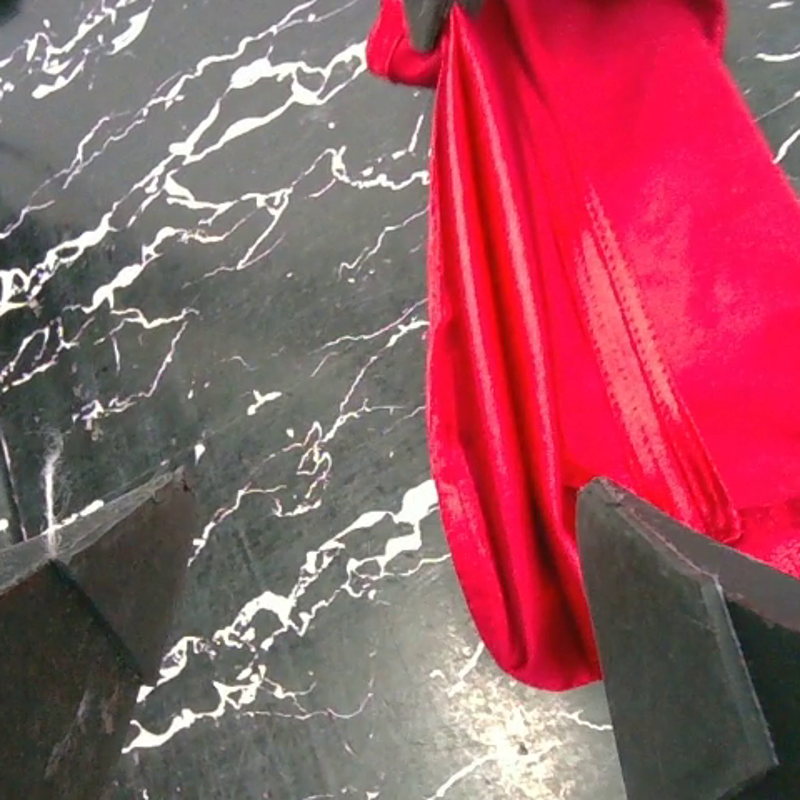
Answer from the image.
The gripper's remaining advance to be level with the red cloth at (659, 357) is 7.8 cm.
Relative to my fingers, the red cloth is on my right.
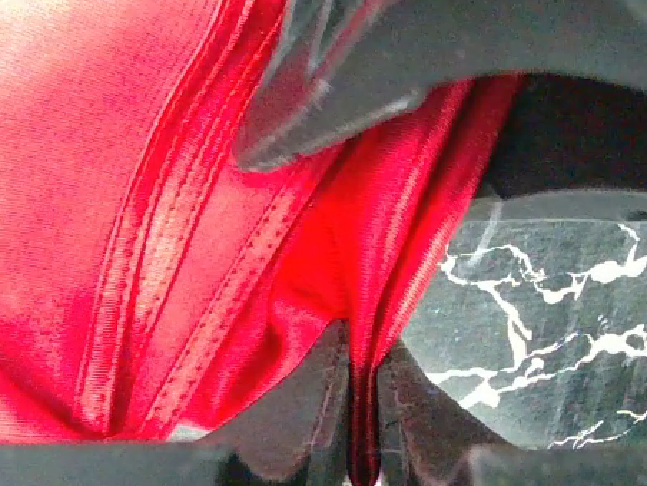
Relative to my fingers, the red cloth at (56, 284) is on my left.
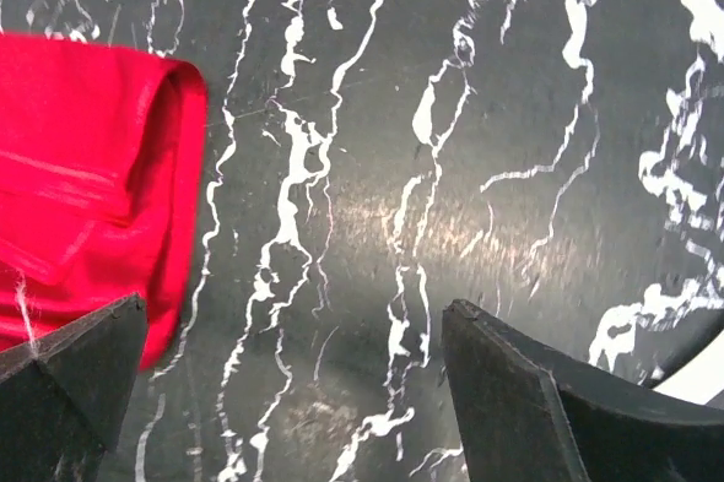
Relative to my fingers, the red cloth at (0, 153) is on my left.
